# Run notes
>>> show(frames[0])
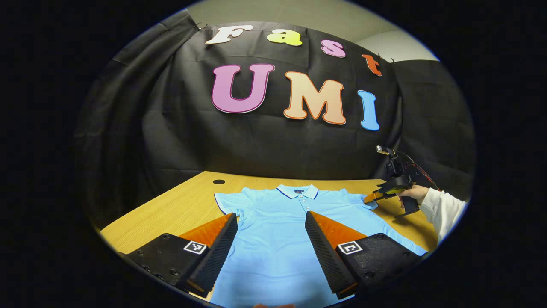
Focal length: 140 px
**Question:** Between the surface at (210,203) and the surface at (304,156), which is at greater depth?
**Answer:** The surface at (304,156)

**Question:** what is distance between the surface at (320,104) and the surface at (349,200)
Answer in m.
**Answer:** 0.494 m

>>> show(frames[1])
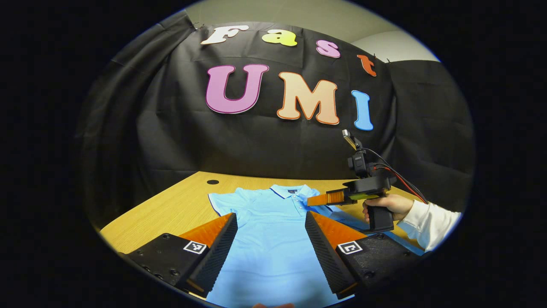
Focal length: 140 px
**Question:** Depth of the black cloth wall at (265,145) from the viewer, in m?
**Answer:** 0.620 m

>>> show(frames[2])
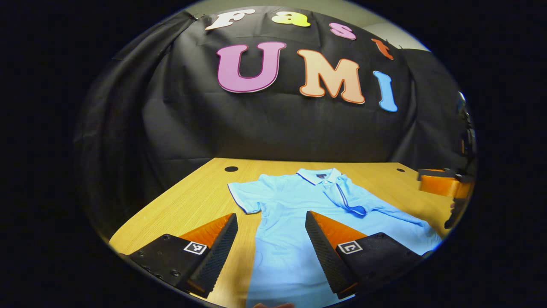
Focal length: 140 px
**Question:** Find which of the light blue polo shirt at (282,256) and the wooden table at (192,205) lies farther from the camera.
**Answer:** The wooden table

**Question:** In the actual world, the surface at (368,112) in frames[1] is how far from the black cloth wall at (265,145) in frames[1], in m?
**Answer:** 0.639 m

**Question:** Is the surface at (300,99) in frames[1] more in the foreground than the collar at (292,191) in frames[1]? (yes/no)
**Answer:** No

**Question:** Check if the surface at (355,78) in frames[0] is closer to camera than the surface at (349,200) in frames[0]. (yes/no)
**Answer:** No

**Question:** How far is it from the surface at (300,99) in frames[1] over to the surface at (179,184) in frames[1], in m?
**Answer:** 0.677 m

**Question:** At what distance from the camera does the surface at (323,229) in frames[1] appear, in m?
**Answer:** 0.099 m

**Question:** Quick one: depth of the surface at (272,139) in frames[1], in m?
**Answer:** 0.617 m

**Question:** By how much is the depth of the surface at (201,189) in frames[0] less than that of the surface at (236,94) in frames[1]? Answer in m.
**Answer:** 0.136 m

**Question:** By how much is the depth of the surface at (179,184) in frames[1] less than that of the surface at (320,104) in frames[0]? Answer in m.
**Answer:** 0.141 m

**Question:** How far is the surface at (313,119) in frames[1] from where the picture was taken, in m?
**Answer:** 0.613 m

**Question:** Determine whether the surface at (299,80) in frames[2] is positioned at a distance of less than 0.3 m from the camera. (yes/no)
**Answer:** No

